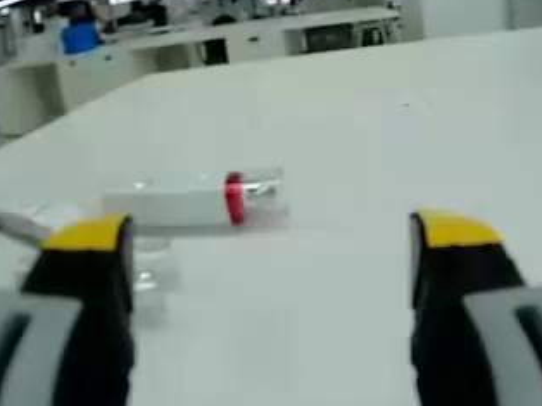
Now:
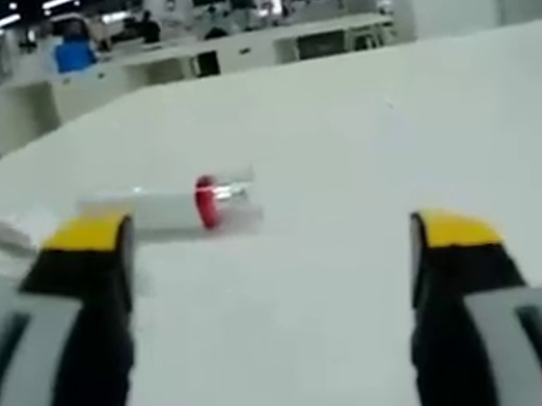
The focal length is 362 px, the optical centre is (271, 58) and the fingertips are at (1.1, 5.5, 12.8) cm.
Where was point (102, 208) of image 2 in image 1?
[120, 203]
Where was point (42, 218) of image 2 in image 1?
[63, 211]
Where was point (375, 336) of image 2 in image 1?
[380, 336]
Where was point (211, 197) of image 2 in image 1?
[237, 194]
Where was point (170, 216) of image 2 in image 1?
[183, 213]
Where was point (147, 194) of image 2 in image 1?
[161, 191]
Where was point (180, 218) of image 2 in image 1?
[195, 215]
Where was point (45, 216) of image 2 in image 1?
[67, 209]
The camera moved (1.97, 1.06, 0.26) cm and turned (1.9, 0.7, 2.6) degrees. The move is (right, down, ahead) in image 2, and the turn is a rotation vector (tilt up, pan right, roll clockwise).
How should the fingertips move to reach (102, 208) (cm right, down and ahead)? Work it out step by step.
Match in image 1: (120, 203)
Lens distortion: too large to triangulate
Estimated depth ≈ 27.0 cm
Right of the camera ≈ -14.6 cm
Down from the camera ≈ 13.0 cm
Offset = (right, down, depth) - fingertips = (-14.6, 13.0, 27.0) - (1.1, 5.5, 12.8) = (-15.7, 7.5, 14.2) cm
Between the fingers? no
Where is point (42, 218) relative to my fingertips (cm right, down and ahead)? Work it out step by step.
Match in image 1: (63, 211)
Lens distortion: too large to triangulate
Estimated depth ≈ 25.1 cm
Right of the camera ≈ -20.4 cm
Down from the camera ≈ 14.2 cm
Offset = (right, down, depth) - fingertips = (-20.4, 14.2, 25.1) - (1.1, 5.5, 12.8) = (-21.5, 8.7, 12.3) cm
Between the fingers? no
